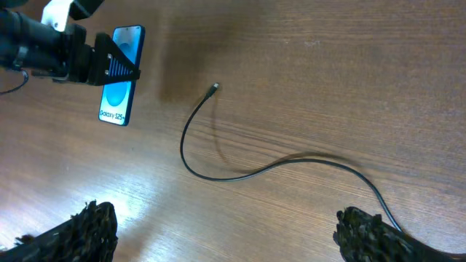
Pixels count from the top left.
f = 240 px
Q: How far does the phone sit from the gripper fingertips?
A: 36.2cm
